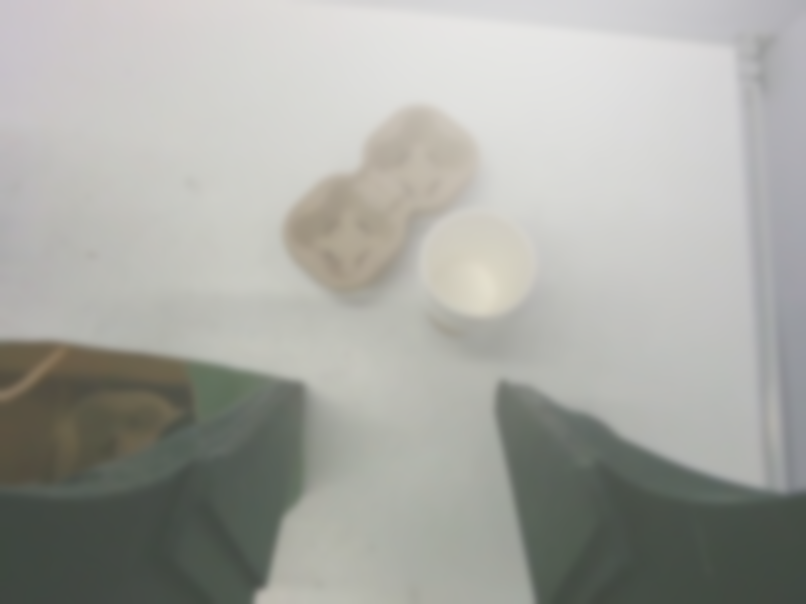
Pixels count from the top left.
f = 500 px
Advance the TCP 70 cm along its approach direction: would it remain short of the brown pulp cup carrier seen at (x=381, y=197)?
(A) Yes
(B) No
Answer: (B)
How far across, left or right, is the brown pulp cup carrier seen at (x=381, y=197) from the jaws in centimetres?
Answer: left: 1.5 cm
